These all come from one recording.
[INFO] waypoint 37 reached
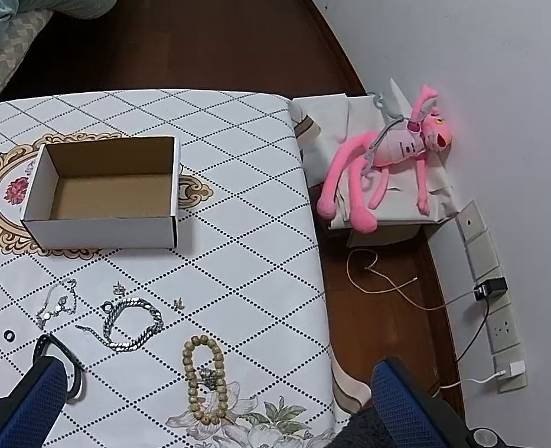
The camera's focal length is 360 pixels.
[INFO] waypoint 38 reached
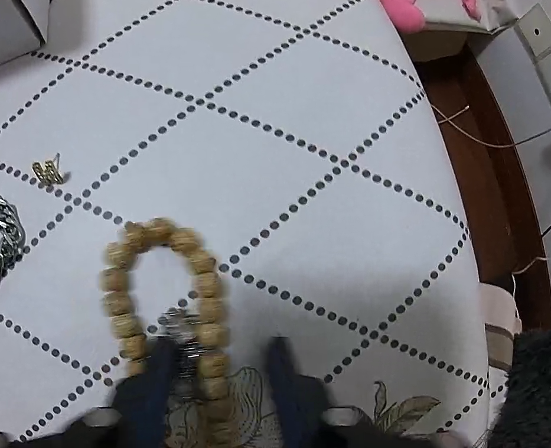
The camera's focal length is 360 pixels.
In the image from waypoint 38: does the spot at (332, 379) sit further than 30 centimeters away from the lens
nope
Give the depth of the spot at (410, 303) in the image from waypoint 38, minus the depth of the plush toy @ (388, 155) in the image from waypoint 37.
-75.2 centimeters
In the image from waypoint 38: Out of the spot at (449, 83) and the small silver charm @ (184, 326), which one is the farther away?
the spot at (449, 83)
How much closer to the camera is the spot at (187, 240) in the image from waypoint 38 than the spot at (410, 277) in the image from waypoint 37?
86.2 centimeters
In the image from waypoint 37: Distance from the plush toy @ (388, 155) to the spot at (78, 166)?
71.8 centimeters
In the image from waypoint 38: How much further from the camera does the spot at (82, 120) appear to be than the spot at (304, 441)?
5.9 centimeters
